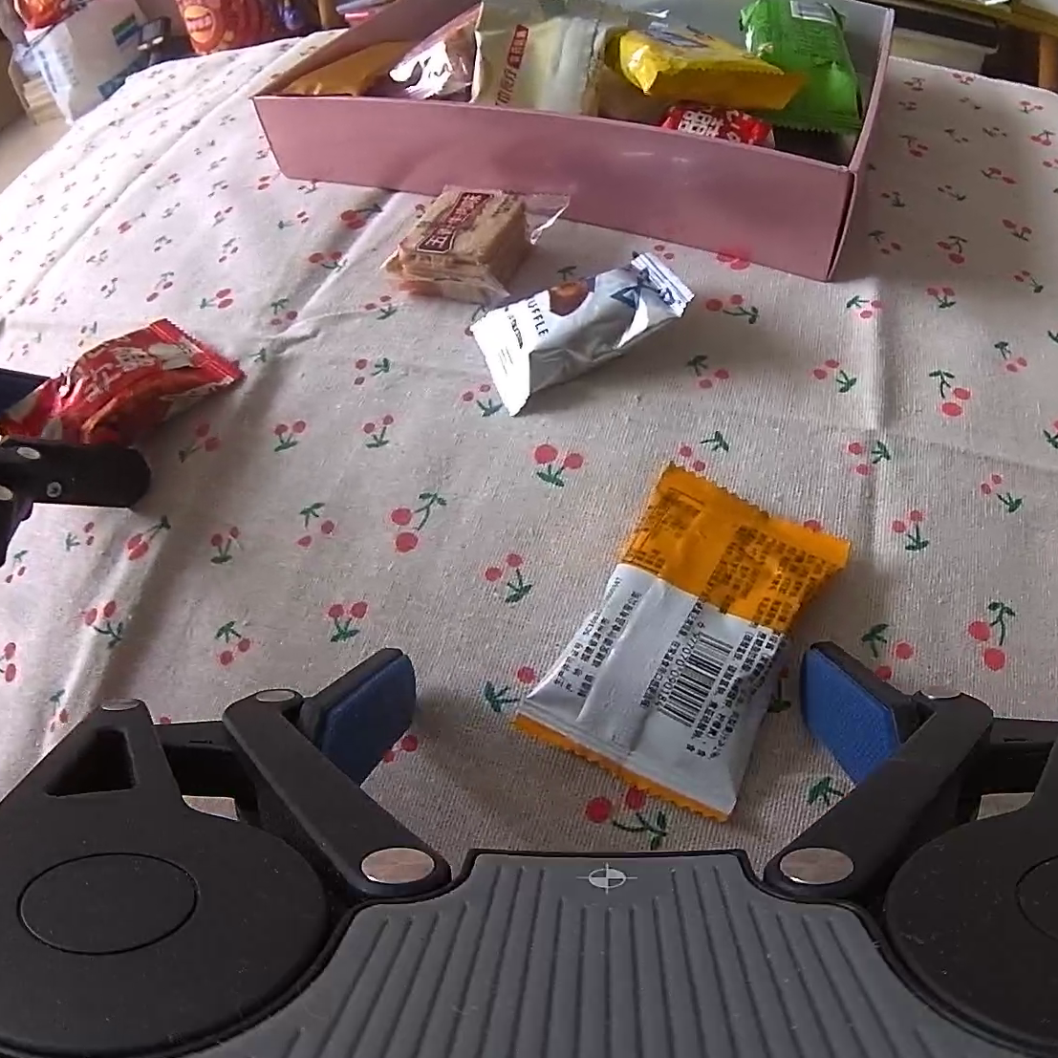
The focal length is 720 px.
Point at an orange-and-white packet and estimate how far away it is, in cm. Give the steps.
Pixel: (657, 691)
Opposite edges: (603, 600), (774, 679)
Apparent span = √((774 - 603)² + (679 - 600)²) = 188 px
Physical span ≈ 4.1 cm
Distance = focal length × physical span / apparent span = 720 × 4.1 / 188 = 15.7 cm
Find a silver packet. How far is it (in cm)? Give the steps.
Pixel: (550, 336)
Opposite edges: (490, 370), (668, 268)
Apparent span = √((668 - 490)² + (370 - 268)²) = 205 px
Physical span ≈ 6.2 cm
Distance = focal length × physical span / apparent span = 720 × 6.2 / 205 = 21.8 cm
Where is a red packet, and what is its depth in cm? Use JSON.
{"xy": [126, 384], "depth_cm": 18.5}
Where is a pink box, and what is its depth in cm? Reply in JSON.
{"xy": [785, 211], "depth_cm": 21.5}
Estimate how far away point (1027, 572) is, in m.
0.165
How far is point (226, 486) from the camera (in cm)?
19.2
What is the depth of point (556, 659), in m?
0.154
